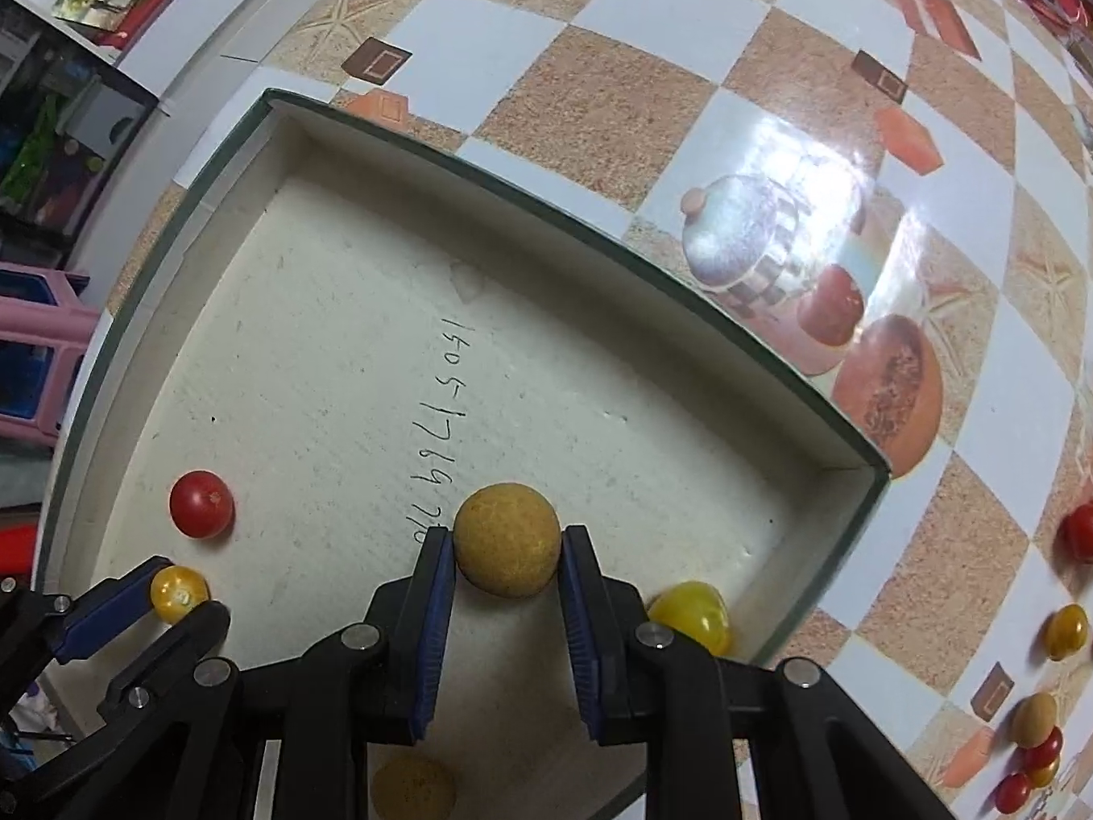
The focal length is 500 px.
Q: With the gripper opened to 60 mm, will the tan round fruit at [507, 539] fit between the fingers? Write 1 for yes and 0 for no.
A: 1
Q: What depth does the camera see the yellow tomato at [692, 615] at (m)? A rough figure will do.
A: 0.11 m
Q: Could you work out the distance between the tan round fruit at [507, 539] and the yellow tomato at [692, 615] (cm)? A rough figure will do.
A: 5 cm
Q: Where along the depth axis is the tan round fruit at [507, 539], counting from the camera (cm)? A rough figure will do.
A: 11 cm
